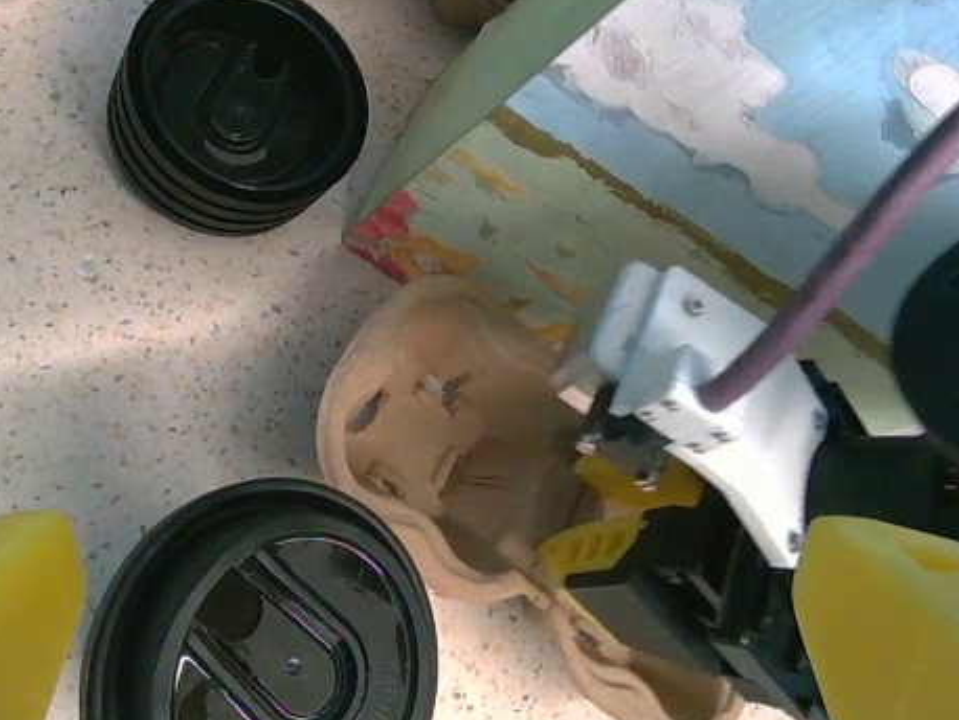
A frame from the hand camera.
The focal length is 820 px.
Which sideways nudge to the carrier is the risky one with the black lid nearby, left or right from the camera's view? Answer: Left.
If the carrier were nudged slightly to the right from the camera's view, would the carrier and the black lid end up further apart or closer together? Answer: Further apart.
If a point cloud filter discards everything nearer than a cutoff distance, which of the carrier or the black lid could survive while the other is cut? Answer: The carrier.
